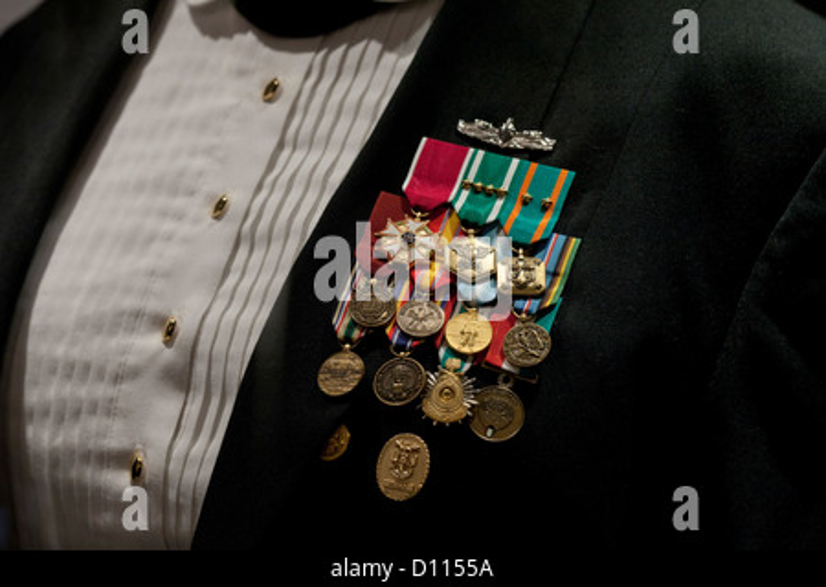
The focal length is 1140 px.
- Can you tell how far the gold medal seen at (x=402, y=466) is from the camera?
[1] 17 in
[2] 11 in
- 1
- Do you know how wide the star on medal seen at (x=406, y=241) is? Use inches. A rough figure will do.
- 1 in
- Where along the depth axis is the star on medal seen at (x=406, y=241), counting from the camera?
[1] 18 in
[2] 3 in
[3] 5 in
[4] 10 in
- 1
